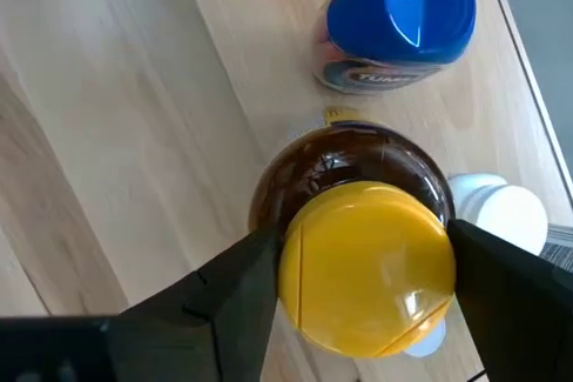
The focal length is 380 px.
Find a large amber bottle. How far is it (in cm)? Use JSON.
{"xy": [352, 194], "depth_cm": 9.3}
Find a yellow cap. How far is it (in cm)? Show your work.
Position in the image: (368, 263)
Edges: (280, 269), (454, 269)
Size in the image = 454 - 280 = 174 px
Actual size ≈ 4.3 cm
Depth = focal length × actual size / size in the image = 380 × 4.3 / 174 = 9.4 cm
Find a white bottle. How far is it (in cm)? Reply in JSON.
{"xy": [498, 206], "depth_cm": 16.9}
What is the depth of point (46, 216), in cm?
23.4
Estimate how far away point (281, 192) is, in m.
0.12
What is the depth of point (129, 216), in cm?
24.6
